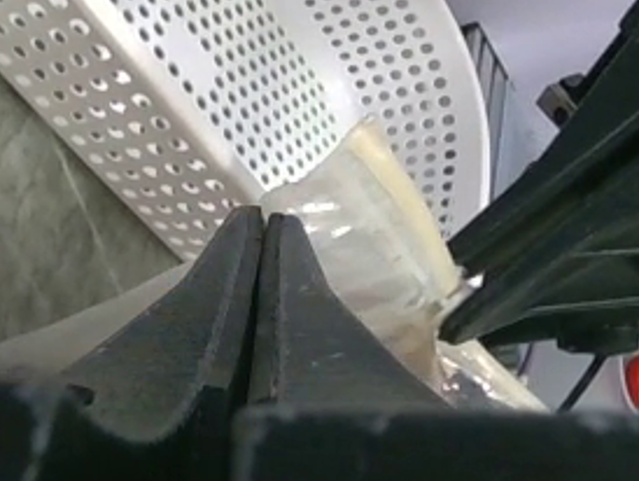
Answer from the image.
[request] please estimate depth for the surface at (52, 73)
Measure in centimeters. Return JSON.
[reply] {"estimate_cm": 32.4}
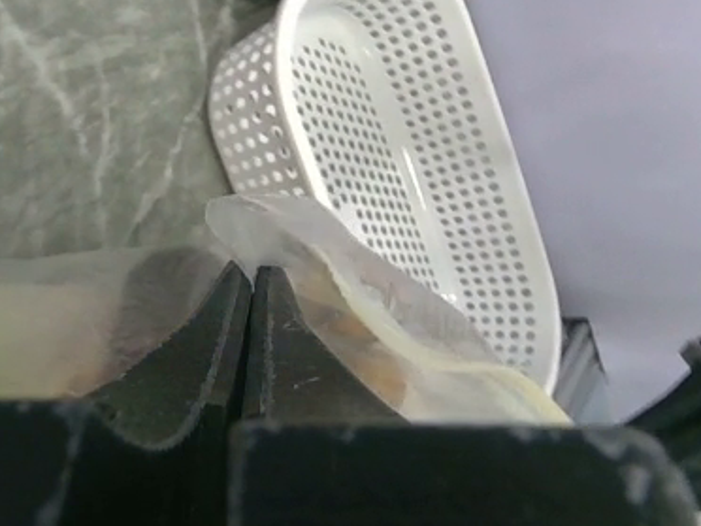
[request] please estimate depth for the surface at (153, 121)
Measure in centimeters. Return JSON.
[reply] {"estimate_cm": 40.7}
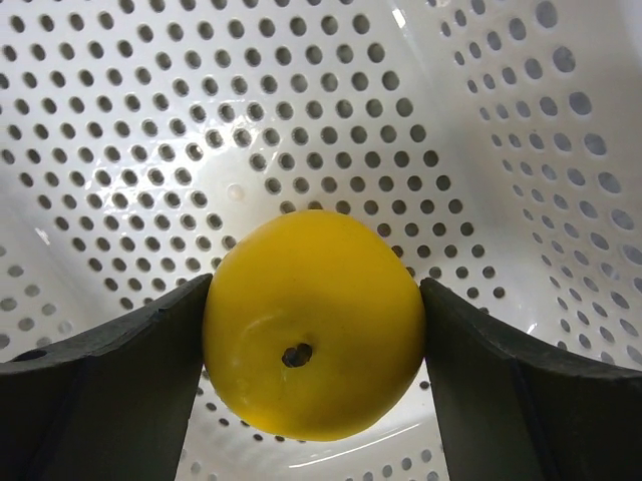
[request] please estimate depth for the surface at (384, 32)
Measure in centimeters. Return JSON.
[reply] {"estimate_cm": 15.0}
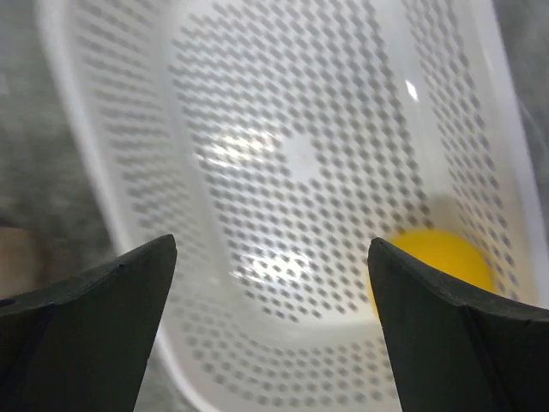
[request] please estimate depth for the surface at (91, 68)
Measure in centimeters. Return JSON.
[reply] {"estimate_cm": 22.3}
